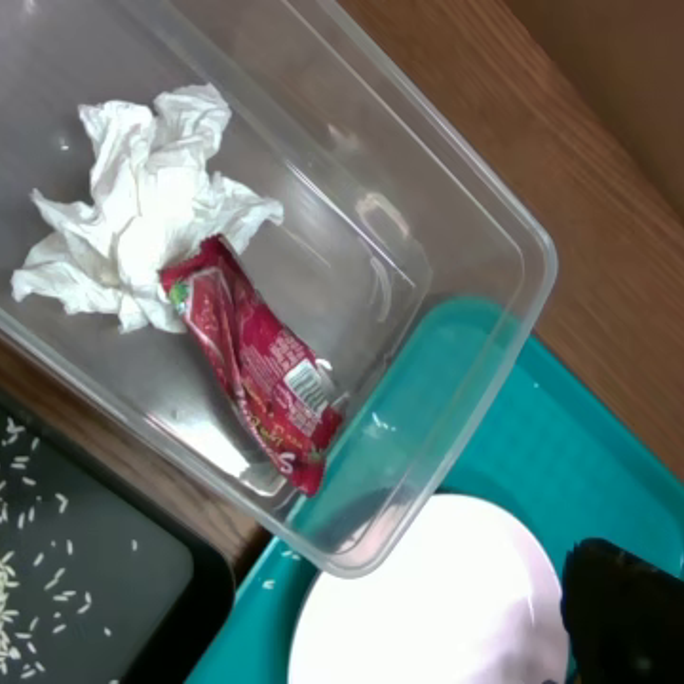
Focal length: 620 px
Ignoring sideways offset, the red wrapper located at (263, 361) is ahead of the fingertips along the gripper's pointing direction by 20.4 cm.
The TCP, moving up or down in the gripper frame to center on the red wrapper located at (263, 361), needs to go 7.2 cm down.
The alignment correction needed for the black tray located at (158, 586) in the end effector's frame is 5.8 cm to the left and 17.9 cm down.
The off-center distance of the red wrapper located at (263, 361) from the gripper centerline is 0.4 cm to the left.
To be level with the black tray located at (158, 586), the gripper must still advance 15.9 cm.
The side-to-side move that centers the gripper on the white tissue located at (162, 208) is 4.9 cm to the left.
